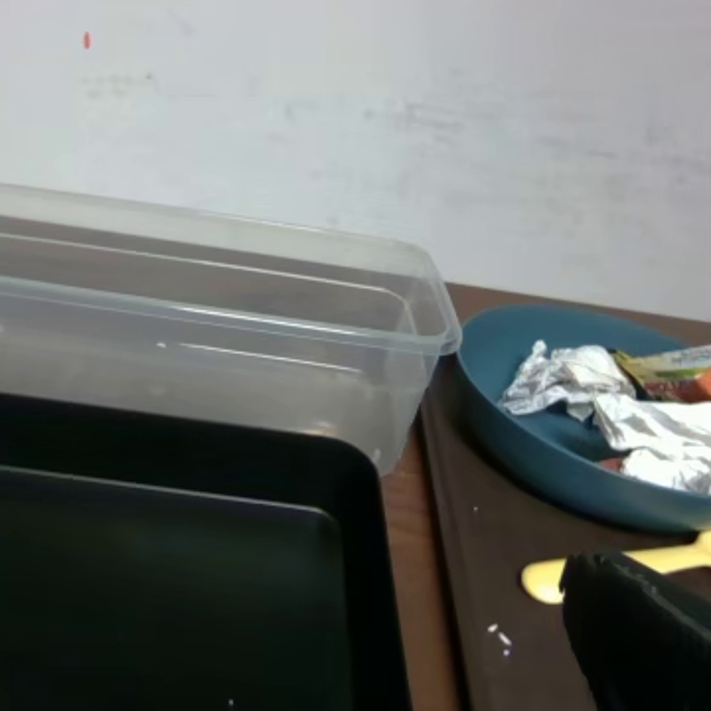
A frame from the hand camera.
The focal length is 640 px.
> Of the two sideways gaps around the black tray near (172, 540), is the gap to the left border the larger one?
no
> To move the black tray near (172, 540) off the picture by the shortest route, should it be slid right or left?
left
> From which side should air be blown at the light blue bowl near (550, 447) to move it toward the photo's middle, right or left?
right
